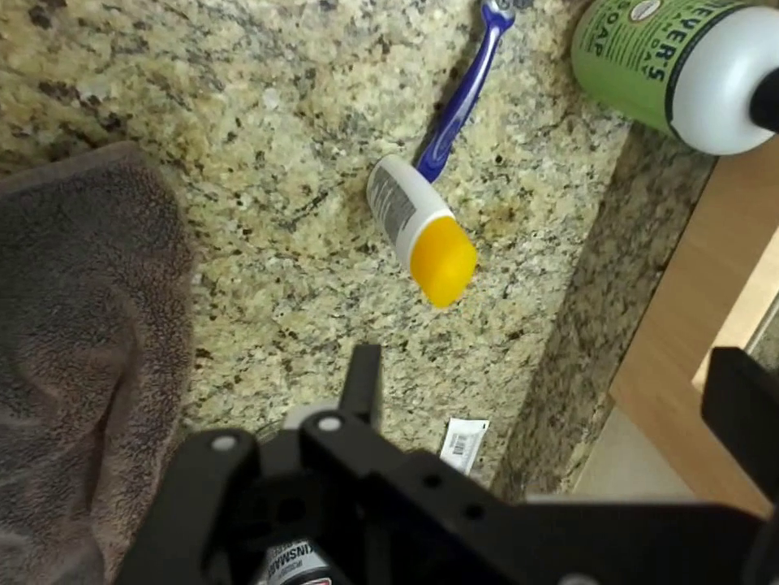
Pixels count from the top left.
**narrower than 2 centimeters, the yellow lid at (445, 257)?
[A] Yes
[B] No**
[B] No

